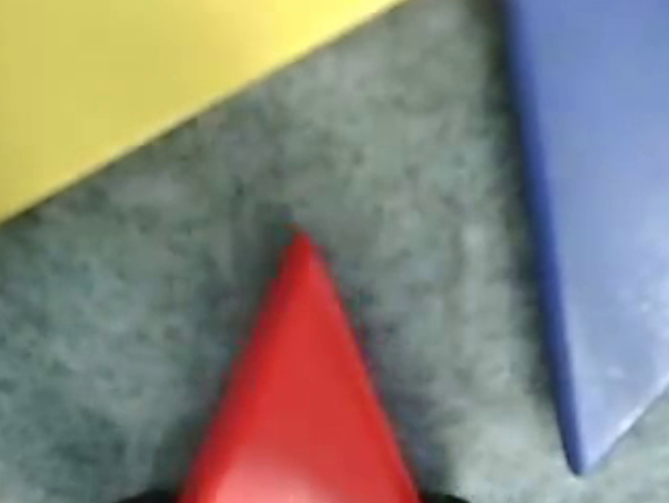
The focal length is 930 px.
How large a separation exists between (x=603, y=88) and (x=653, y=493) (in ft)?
0.183

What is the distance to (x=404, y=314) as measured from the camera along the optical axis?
0.360 ft

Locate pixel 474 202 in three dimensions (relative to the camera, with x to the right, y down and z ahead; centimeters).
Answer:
(1.5, -0.5, 10.5)

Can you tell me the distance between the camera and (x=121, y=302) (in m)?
0.109

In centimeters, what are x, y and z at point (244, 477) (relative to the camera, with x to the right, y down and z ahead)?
(-1.0, 2.5, 10.4)

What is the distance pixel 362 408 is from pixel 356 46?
38 mm

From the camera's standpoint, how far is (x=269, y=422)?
0.333ft

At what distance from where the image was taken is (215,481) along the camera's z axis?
0.340 ft

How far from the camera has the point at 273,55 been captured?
90 millimetres

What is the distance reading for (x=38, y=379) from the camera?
0.367 ft

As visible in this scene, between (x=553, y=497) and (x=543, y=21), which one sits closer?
(x=543, y=21)

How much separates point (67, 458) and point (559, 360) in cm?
6.2

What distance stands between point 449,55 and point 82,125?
0.038m

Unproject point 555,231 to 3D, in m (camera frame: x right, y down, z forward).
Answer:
(0.023, -0.002, 0.098)

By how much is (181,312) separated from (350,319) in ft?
0.065

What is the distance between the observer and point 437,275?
4.25 inches

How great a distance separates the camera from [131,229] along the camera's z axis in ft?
0.346

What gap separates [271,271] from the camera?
10.7 centimetres

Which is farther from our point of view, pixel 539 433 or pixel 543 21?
pixel 539 433
